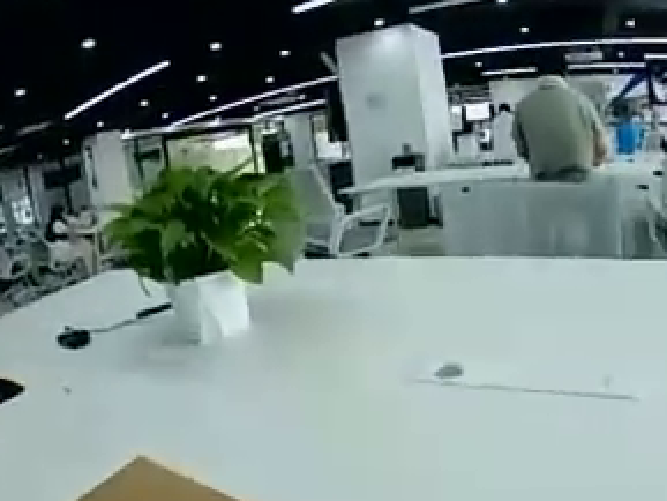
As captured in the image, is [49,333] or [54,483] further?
[49,333]

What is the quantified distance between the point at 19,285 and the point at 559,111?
18.331ft

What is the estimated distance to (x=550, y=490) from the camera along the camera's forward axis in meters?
0.361

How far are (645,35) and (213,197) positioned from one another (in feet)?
20.145

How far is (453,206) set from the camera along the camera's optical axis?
10.662 ft

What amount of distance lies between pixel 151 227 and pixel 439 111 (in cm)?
513.9

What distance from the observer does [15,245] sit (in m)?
5.204

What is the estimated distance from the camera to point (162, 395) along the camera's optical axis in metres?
0.674

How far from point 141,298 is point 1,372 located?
0.489 metres

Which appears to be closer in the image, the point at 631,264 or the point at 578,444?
the point at 578,444

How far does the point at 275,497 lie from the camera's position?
42.0cm

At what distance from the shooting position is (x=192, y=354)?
0.827m

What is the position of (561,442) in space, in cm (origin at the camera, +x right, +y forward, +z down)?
(23.3, 42.6, 18.7)

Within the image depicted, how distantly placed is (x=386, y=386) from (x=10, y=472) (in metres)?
0.529

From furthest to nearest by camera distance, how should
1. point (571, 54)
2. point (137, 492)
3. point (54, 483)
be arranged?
point (571, 54) > point (54, 483) > point (137, 492)

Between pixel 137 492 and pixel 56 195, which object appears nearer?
pixel 137 492

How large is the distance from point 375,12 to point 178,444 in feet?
18.383

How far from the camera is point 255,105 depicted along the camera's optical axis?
19.330 feet

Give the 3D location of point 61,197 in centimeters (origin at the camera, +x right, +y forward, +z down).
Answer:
(-356.1, 568.3, -80.0)

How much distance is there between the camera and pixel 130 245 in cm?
82.4

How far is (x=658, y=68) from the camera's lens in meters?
2.631

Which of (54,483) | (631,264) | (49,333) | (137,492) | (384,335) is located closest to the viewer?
(137,492)

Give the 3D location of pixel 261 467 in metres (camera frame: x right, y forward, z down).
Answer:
(-0.076, 0.472, 0.227)
